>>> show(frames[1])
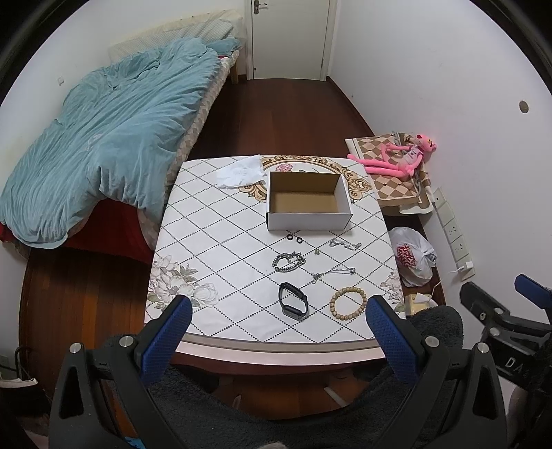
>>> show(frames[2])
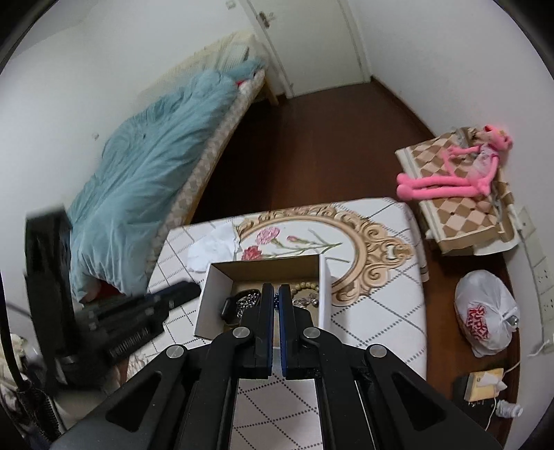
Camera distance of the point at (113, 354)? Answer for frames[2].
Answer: 3 in
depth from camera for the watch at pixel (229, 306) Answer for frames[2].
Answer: 12 in
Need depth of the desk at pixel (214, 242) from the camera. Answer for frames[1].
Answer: 18 in
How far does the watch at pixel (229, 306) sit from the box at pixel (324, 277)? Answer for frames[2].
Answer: 6 in
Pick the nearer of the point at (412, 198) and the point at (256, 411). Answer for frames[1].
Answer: the point at (256, 411)
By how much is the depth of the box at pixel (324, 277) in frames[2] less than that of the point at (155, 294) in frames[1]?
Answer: 6 in
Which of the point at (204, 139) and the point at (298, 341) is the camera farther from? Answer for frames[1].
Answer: the point at (204, 139)
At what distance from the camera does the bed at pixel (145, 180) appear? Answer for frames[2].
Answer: 21 in
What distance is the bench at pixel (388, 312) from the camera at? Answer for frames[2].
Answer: 10 in
